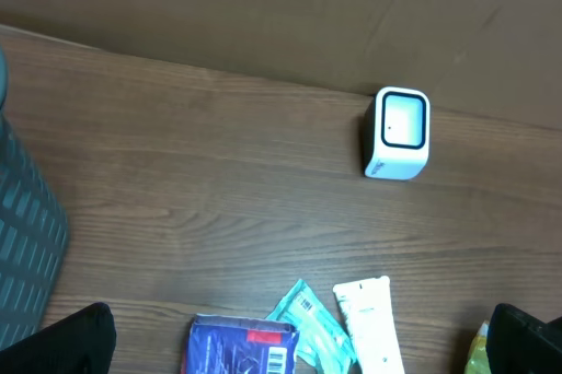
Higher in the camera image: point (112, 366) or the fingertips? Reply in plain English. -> The fingertips are higher in the camera image.
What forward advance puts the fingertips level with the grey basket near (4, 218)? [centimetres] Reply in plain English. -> Around 17.2cm forward.
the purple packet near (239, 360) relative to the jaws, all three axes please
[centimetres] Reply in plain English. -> Estimate: 5.9cm left, 25.0cm down and 19.2cm forward.
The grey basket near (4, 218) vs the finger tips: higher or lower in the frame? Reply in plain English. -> The grey basket near (4, 218) is higher in the frame.
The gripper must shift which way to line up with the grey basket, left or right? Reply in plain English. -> Left!
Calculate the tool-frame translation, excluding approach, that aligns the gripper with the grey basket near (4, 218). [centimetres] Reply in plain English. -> It's 22.9cm left and 6.5cm down in the gripper's frame.
